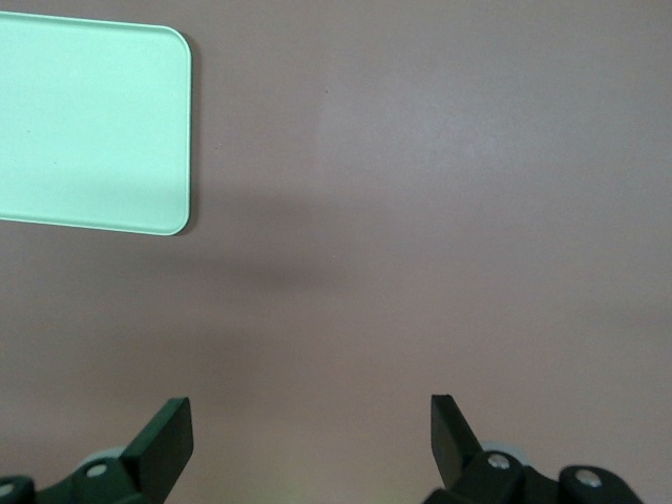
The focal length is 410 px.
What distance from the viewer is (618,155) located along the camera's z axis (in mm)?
515

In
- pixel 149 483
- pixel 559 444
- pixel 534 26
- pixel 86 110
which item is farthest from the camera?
pixel 559 444

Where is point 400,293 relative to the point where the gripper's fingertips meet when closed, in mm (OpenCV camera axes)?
(98, -4, 407)

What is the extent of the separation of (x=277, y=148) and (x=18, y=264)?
42.3cm

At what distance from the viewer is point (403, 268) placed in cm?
56.3

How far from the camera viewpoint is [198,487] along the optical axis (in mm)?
661

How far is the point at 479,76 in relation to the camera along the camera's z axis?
19.83 inches

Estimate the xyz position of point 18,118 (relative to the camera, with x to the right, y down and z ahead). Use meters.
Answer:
(-0.429, -0.182, 0.539)

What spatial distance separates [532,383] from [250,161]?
1.679 ft

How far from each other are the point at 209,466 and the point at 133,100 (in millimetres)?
562

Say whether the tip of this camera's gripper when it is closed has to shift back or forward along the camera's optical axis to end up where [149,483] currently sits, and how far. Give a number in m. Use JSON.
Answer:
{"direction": "back", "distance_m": 0.047}

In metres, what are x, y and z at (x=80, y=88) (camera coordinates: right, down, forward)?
(-0.339, -0.217, 0.529)

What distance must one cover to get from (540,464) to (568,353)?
0.614ft

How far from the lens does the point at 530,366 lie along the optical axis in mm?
584

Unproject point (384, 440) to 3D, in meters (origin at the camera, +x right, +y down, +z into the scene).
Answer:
(0.071, 0.288, 0.623)

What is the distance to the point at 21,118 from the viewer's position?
0.539 metres

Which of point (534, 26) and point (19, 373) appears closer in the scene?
point (534, 26)

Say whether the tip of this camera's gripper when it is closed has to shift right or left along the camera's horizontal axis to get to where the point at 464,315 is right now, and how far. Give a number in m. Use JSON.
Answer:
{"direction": "right", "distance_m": 0.189}

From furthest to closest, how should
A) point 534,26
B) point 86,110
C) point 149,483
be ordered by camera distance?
1. point 86,110
2. point 534,26
3. point 149,483

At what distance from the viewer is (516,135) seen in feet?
1.695

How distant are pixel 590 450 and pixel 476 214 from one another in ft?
1.339

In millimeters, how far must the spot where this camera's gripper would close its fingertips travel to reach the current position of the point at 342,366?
449

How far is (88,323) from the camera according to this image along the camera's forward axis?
0.607 metres

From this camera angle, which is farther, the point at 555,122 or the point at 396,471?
the point at 396,471

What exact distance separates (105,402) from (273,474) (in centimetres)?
28.9

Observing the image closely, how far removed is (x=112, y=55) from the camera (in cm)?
51.8

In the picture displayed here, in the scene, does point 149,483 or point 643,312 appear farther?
point 643,312
